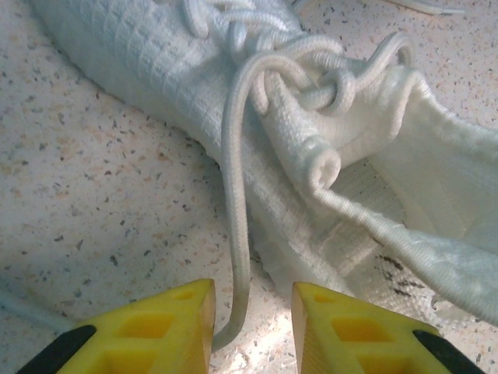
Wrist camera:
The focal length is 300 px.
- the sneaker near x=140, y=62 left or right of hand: left
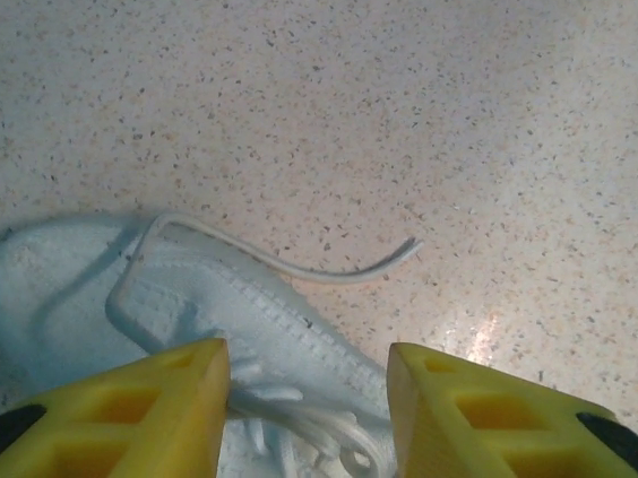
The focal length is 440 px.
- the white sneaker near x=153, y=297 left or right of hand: left
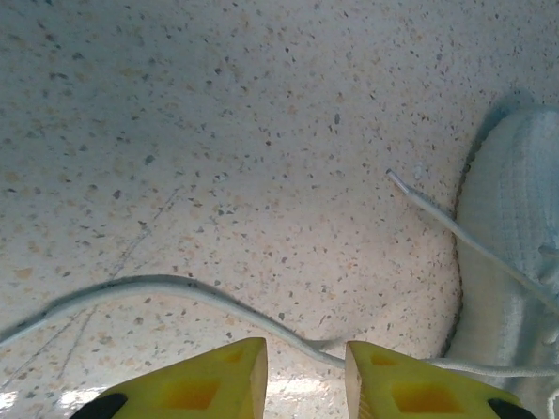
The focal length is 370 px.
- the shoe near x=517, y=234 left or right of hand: right
